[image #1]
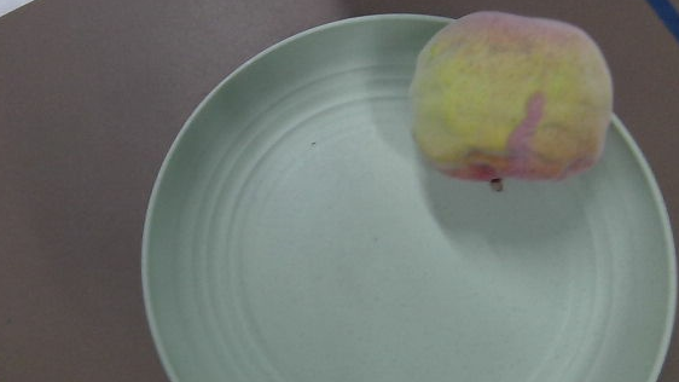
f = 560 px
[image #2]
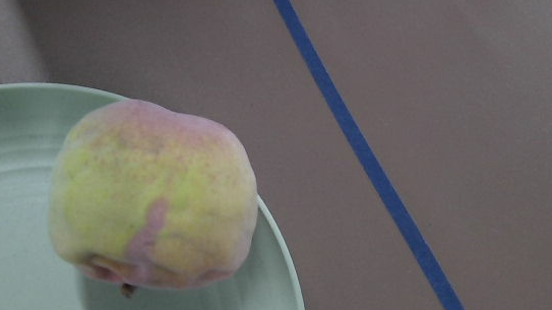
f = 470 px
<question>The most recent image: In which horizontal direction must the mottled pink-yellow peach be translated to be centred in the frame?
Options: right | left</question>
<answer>right</answer>
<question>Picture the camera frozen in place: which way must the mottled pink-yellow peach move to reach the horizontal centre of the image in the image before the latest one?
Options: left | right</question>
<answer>left</answer>
